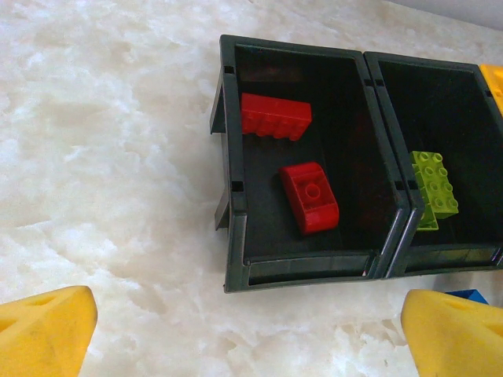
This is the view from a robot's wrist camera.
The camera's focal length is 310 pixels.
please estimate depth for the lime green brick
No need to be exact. 29 centimeters
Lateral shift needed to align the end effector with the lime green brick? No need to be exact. 17 centimeters to the right
